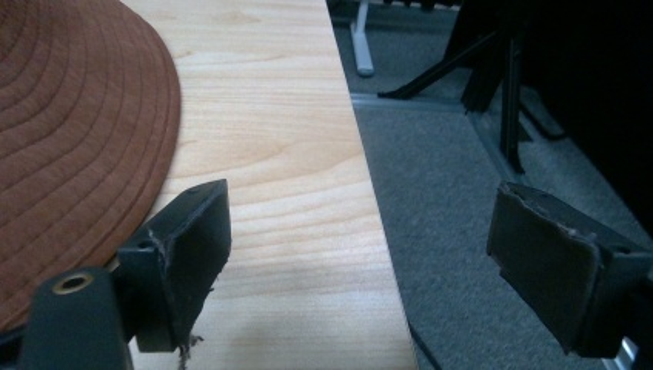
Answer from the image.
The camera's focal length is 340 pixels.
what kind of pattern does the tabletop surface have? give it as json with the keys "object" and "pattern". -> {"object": "tabletop", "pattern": "wood grain"}
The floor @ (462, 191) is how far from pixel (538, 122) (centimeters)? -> I'd say 53.8 cm.
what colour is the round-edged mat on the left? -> it's a reddish brown.
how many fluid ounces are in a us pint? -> there are 16 us fluid ounces in a us pint.
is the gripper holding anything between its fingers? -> no, nothing's gripped
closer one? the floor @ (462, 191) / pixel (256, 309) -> That's pixel (256, 309).
